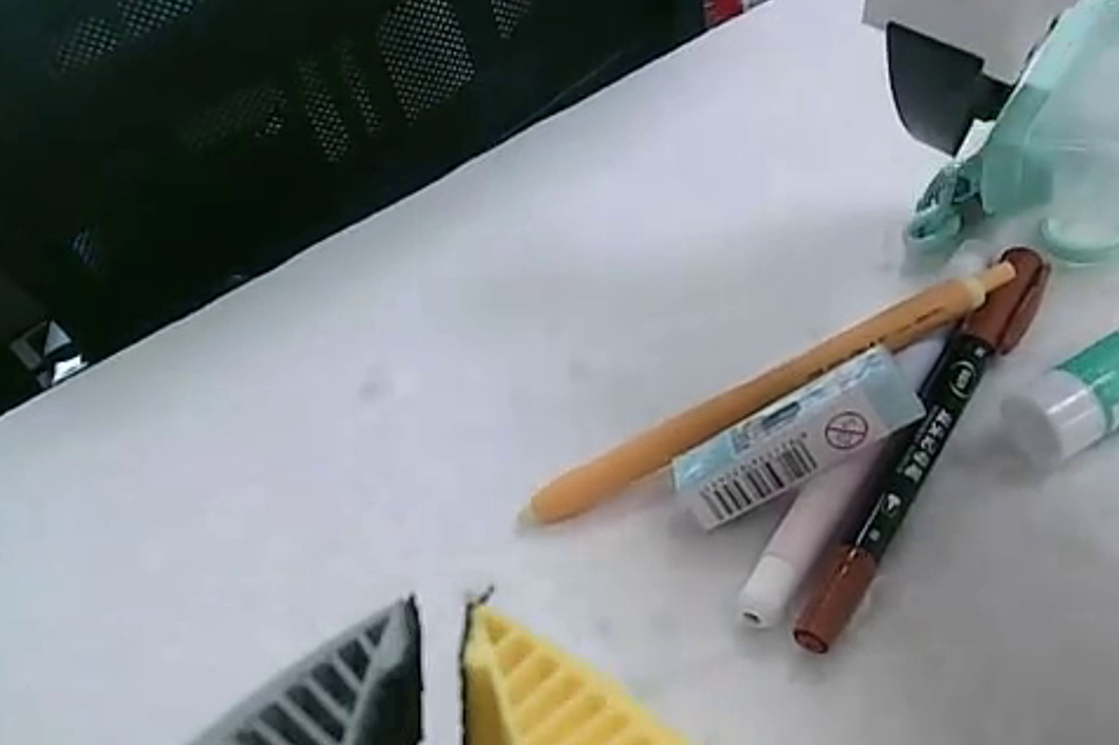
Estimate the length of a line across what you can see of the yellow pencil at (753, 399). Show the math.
True size ≈ 14.3 cm
Edge pixels: (521, 521), (1009, 267)
Size in pixels = sqrt((1009 - 521)^2 + (521 - 267)^2) = 550 px
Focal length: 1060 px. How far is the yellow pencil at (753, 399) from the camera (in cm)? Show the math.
Distance = focal length * true size / size in pixels = 1060 * 14.3 / 550 = 27.6 cm
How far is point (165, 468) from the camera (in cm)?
37.8
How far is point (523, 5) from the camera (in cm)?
57.9
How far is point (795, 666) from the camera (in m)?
0.232
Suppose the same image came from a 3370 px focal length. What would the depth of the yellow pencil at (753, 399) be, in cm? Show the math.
Distance = focal length * true size / size in pixels = 3370 * 14.3 / 550 = 87.6 cm
